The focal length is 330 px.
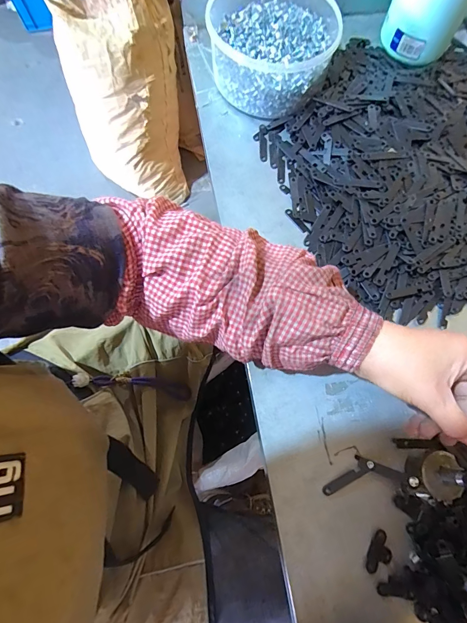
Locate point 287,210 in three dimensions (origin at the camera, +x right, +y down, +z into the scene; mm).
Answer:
(64, -112, 380)

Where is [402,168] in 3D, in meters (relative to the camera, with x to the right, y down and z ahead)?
(0.189, -0.155, 0.365)

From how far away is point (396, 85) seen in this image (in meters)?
0.41

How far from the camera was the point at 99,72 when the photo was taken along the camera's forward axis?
3.222 ft

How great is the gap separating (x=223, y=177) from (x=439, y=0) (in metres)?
0.32

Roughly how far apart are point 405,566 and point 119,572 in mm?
290

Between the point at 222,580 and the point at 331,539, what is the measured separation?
0.24m

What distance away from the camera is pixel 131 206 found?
0.941ft

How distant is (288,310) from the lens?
247 millimetres

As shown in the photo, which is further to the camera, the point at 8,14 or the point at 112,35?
the point at 8,14

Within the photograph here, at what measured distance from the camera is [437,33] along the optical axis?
42.1 centimetres

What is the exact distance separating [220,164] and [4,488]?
0.37 meters

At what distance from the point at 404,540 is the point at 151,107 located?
1240 millimetres

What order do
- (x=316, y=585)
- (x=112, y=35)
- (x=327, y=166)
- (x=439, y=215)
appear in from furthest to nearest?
(x=112, y=35) > (x=327, y=166) > (x=439, y=215) > (x=316, y=585)

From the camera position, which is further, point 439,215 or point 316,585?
point 439,215

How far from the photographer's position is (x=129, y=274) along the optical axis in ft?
0.91

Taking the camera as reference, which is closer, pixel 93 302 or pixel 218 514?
pixel 93 302

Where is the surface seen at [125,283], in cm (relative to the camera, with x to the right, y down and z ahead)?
(-8.5, -2.0, 27.3)

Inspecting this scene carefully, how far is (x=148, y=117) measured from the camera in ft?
3.63

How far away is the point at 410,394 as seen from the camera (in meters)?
0.24

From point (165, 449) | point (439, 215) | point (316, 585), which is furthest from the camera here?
point (165, 449)

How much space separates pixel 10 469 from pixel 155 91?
1160mm

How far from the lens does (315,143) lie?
401 mm
